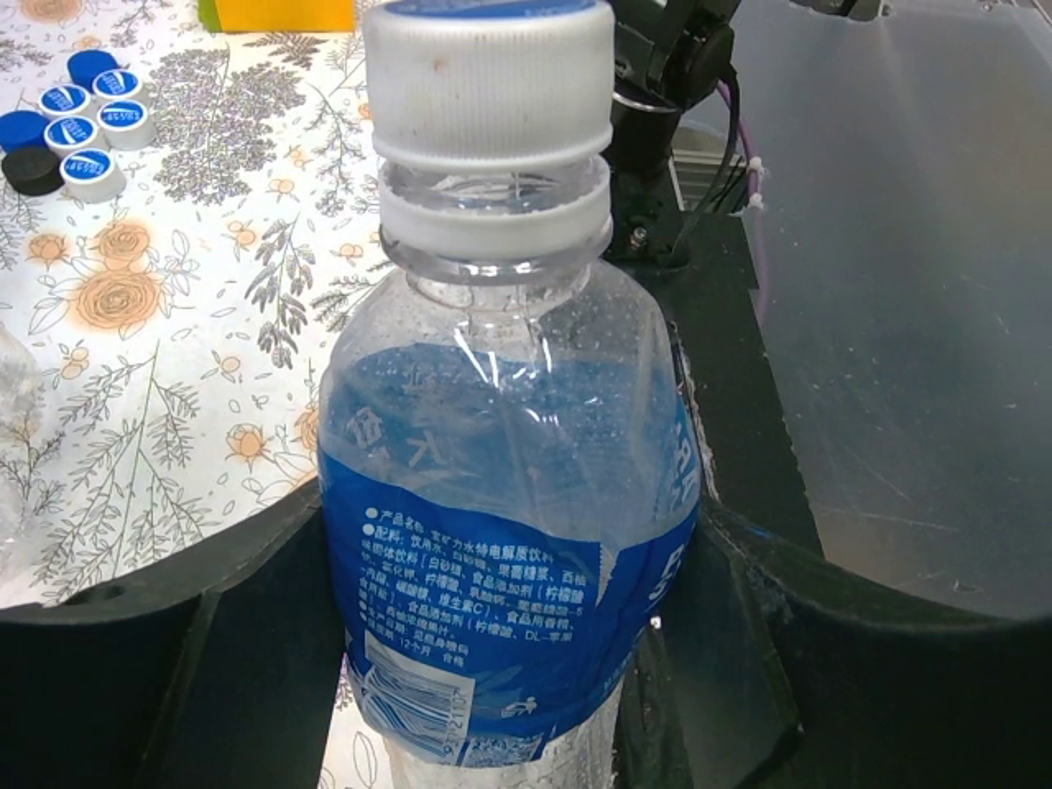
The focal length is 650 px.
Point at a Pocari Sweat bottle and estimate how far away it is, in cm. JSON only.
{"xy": [513, 472], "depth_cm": 9.0}
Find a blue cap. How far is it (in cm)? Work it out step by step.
Position in the image: (86, 64)
Endpoints: (72, 80), (106, 52)
Apparent size = √((106 - 72)² + (80 - 52)²) = 44 px
Actual size ≈ 3.0 cm
Depth = focal length × actual size / apparent size = 650 × 3.0 / 44 = 44.3 cm
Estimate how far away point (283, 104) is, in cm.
44.3
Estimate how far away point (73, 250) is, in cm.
36.1
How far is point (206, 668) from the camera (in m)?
0.07
